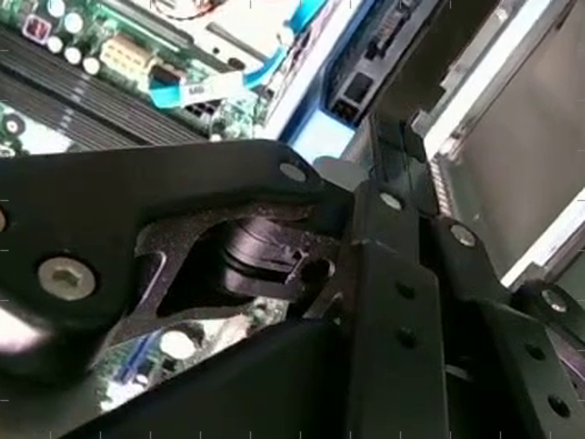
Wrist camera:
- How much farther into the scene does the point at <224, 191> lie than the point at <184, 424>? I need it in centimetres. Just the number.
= 3.4
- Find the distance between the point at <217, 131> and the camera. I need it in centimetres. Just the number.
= 32.9
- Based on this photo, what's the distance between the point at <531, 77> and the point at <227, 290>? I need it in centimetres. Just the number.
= 23.1
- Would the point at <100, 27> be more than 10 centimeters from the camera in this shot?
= Yes.
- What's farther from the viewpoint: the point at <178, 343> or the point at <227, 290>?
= point at <178, 343>
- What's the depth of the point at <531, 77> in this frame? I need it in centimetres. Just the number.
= 29.4
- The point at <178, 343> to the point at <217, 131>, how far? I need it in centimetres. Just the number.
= 13.9
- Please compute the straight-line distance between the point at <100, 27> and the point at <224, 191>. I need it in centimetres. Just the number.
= 23.7
